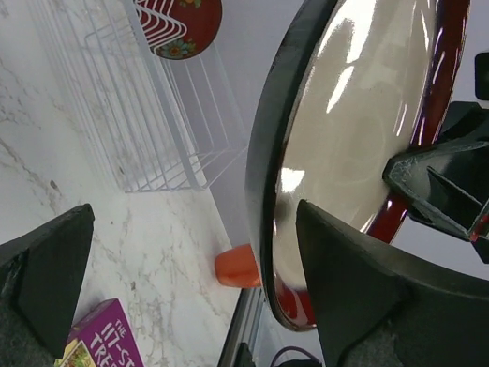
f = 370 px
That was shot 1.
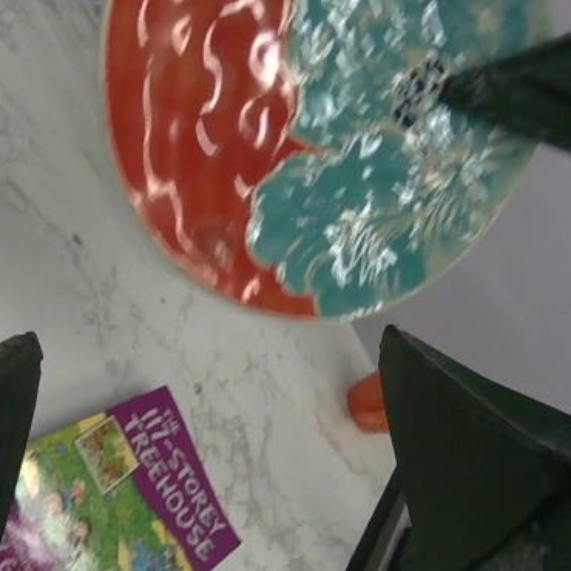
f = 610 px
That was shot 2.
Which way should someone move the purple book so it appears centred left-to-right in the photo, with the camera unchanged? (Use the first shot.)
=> Right.
